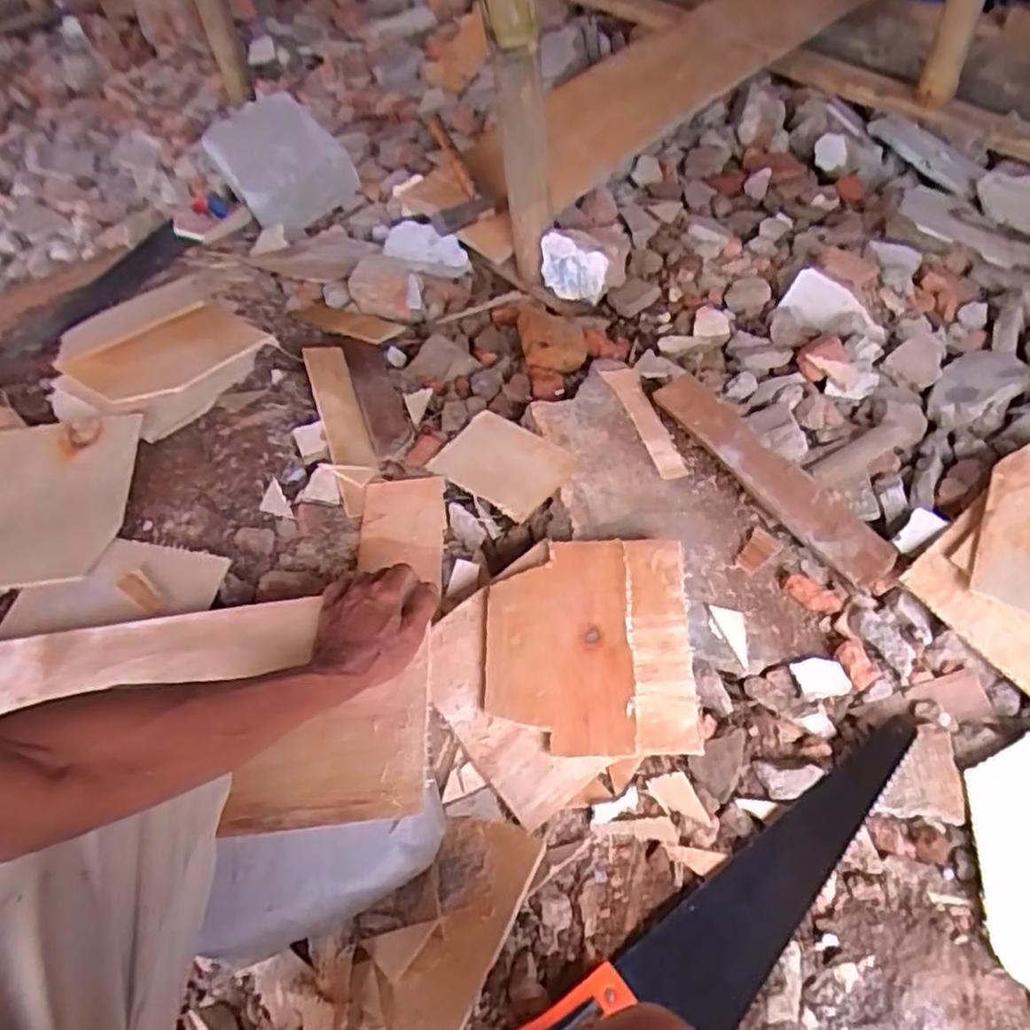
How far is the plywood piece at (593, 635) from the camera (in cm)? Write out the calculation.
Edge pixels: (484, 651), (692, 652)
Actual span ≈ 20.4 cm
Apparent span = sqrt((692 - 484)^2 + (652 - 651)^2) = 208 px
Focal length ≈ 710 px
Depth = focal length * actual span / apparent span = 710 * 20.4 / 208 = 69.6 cm
